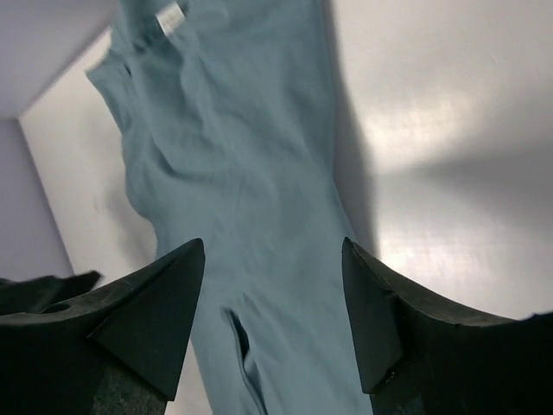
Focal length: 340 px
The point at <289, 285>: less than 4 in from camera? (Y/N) N
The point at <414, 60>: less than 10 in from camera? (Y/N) Y
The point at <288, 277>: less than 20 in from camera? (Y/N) Y
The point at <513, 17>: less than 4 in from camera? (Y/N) N
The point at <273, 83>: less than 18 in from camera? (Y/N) Y
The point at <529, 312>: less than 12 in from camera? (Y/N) Y
